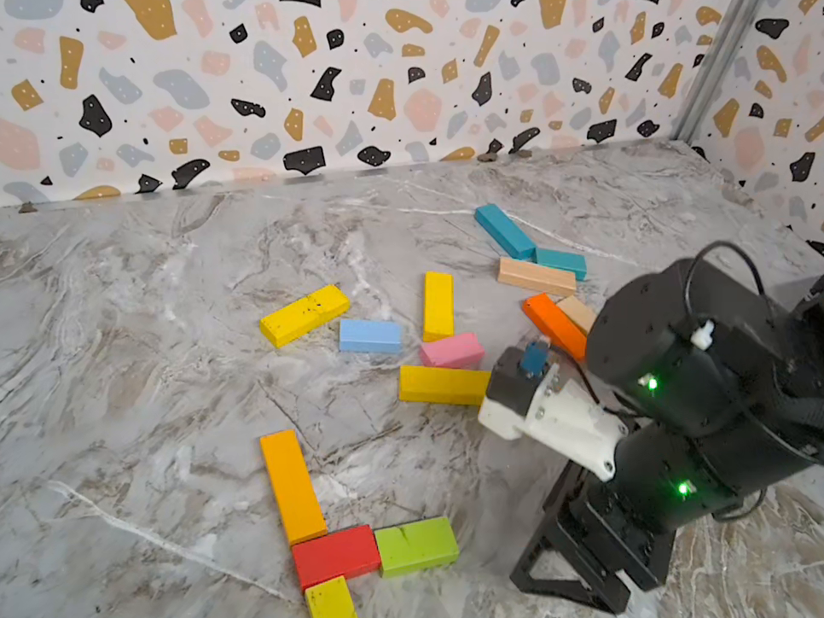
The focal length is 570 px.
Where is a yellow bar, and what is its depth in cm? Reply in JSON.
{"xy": [281, 451], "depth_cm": 46.8}
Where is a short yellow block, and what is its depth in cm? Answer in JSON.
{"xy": [423, 383], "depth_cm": 52.9}
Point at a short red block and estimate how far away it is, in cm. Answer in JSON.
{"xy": [344, 554], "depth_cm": 42.0}
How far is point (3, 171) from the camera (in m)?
0.63
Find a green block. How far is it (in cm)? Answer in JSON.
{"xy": [418, 547], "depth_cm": 43.0}
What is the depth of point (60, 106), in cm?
61.1
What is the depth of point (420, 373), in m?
0.54
